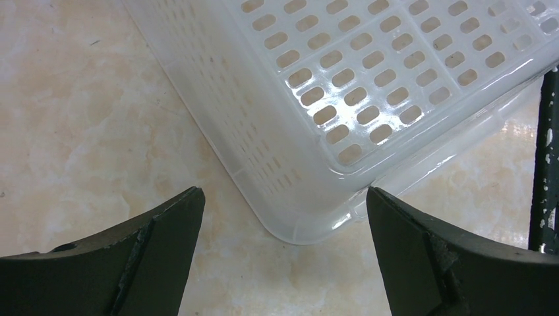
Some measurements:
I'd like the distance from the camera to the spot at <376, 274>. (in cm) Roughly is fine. 21 cm
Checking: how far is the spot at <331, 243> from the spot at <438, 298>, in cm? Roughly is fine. 14 cm
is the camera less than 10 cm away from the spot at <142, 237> Yes
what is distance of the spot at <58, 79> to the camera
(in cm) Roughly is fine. 21 cm
